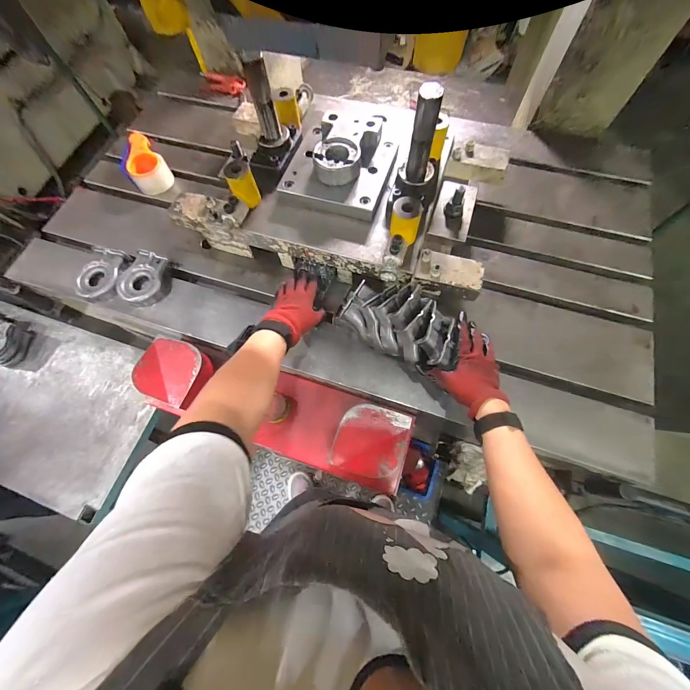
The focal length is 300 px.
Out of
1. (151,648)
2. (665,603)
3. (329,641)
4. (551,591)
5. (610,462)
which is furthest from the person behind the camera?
(665,603)

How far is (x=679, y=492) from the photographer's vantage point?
1199 mm

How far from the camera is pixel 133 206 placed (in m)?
0.81

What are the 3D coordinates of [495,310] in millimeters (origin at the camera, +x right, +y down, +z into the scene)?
(310, -70, 613)

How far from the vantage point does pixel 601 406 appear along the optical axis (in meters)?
0.55

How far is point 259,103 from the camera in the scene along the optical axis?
57.0cm

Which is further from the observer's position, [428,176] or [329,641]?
[428,176]

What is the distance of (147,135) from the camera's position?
0.79m

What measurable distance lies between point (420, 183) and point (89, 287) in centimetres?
74.3

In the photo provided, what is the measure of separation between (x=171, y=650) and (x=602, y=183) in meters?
1.04

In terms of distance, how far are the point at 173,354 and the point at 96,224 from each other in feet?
1.69

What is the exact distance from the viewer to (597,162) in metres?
0.83

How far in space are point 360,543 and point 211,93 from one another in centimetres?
123.9

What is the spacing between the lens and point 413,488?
3.776 feet

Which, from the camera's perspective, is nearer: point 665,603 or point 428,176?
point 428,176

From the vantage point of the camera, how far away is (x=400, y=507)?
48.04 inches

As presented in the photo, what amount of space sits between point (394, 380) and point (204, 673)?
489mm

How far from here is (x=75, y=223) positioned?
0.79 m

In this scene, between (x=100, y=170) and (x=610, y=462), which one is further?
(x=100, y=170)

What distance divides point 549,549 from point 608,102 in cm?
97.2

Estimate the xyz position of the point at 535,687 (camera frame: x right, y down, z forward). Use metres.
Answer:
(0.111, 0.200, 0.174)

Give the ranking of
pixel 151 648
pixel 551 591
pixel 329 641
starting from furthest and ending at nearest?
pixel 551 591 > pixel 329 641 > pixel 151 648

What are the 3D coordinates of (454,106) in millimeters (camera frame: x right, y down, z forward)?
(441, -960, 1209)
